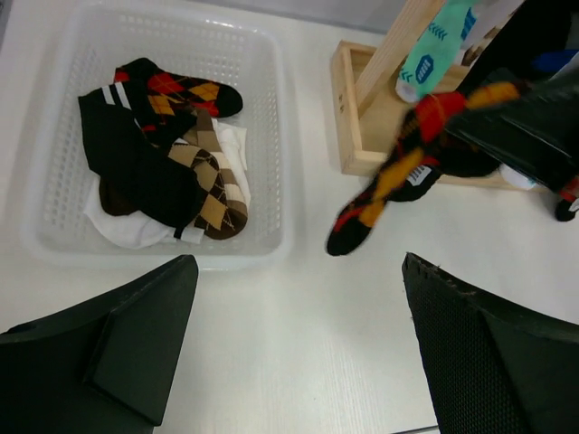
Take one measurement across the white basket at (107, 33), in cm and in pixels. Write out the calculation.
Physical span ≈ 26.4 cm
Opposite edges: (39, 132), (285, 136)
Apparent span = √((285 − 39)² + (136 − 132)²) = 246 px
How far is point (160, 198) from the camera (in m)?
0.44
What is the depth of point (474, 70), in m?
0.46
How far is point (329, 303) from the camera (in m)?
0.48
